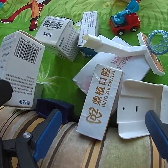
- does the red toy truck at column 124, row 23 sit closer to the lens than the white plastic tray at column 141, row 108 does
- No
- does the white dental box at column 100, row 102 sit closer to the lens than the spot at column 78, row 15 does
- Yes
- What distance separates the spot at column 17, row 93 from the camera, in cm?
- 10.1 cm
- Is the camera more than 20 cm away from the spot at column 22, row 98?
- No
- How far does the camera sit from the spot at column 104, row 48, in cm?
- 12.1 cm
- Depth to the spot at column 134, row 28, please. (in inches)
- 7.2 in
